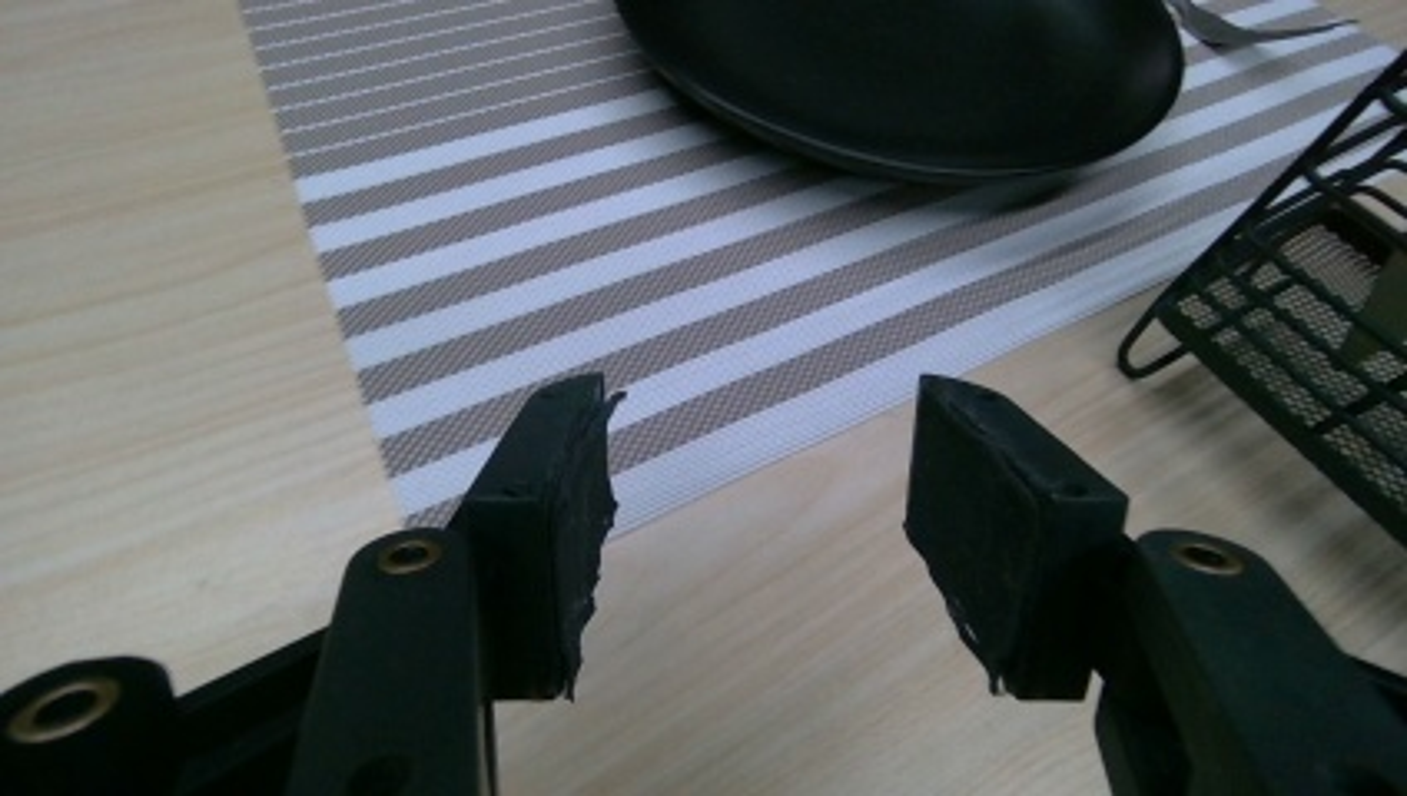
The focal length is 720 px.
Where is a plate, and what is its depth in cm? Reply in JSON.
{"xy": [904, 77], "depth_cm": 26.8}
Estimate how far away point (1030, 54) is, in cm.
28.1
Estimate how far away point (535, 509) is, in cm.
7.3
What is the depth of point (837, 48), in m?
0.28
